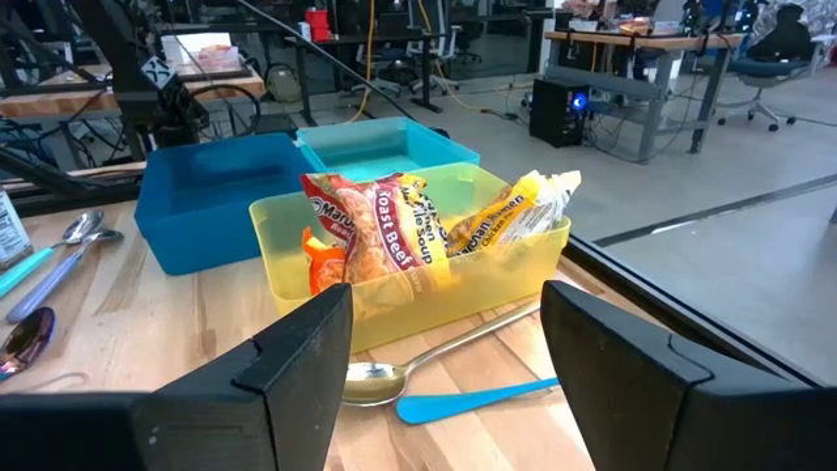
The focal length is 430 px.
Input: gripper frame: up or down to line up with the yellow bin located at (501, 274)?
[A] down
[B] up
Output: [A] down
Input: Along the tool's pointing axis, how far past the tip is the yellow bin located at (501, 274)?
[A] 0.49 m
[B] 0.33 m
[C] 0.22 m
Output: [C] 0.22 m
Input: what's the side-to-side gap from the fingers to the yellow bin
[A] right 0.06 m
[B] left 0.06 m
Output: [A] right 0.06 m
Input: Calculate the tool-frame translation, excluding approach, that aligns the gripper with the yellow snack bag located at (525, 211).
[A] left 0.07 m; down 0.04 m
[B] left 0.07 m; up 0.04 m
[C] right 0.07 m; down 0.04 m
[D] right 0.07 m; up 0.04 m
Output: [C] right 0.07 m; down 0.04 m
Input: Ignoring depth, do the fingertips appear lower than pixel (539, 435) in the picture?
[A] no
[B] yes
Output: [A] no
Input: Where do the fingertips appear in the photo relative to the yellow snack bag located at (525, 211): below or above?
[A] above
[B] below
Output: [B] below
